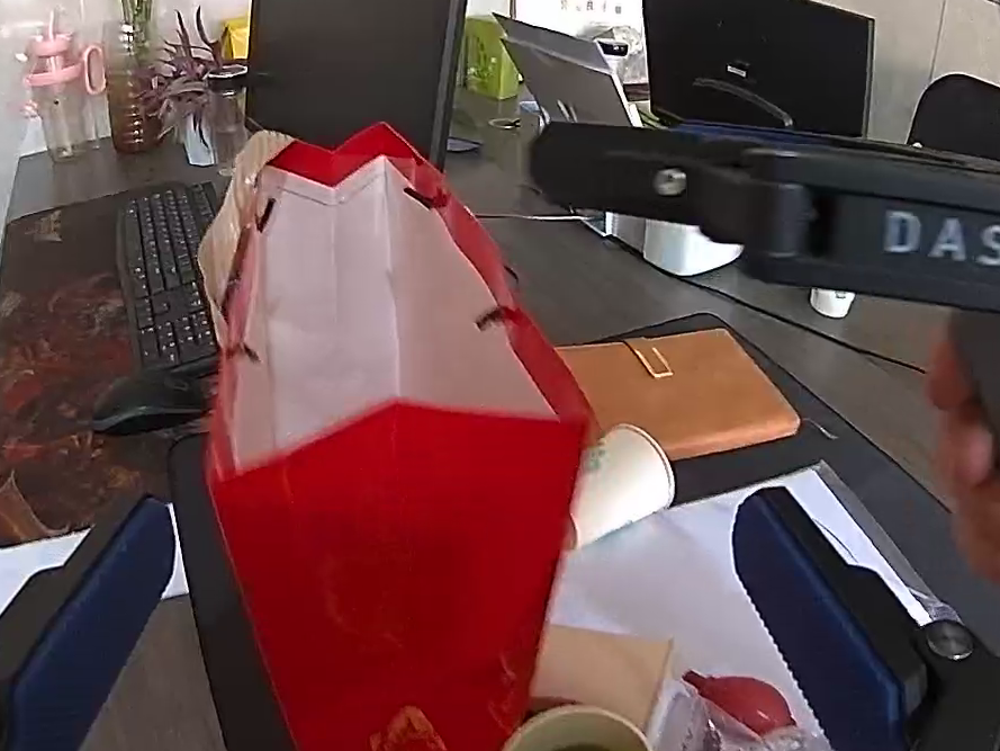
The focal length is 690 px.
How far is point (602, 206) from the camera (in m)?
0.143
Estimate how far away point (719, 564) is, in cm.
44.7
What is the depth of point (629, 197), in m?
0.137
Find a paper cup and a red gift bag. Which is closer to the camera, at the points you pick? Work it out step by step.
Paper cup: at (573, 731), depth ≈ 28.3 cm
Red gift bag: at (398, 420), depth ≈ 17.3 cm
Depths: 17.3 < 28.3
Answer: red gift bag
